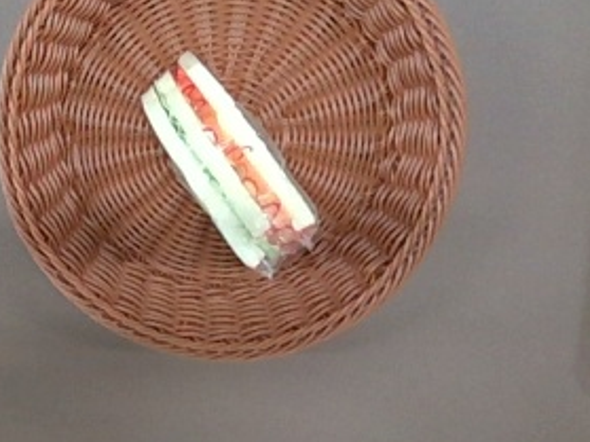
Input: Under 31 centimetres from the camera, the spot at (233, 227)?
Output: nope
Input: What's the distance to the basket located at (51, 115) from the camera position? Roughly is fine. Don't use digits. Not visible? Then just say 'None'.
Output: fifty-three centimetres
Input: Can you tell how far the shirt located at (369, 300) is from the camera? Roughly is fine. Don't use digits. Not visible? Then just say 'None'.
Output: None
